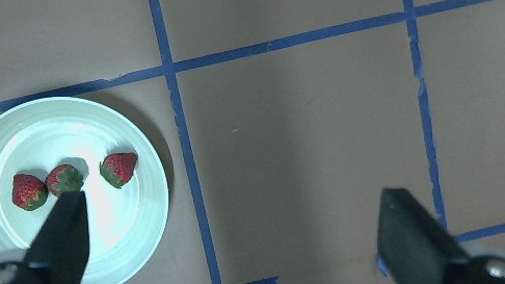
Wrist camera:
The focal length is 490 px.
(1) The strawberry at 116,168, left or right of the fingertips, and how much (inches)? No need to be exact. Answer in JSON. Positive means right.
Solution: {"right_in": -4}
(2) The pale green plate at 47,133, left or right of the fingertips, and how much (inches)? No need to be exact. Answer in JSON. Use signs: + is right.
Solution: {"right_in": -6}
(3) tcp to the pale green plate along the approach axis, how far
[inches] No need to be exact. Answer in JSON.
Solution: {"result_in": 12}
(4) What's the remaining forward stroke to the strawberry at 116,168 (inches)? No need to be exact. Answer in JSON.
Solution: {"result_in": 11}
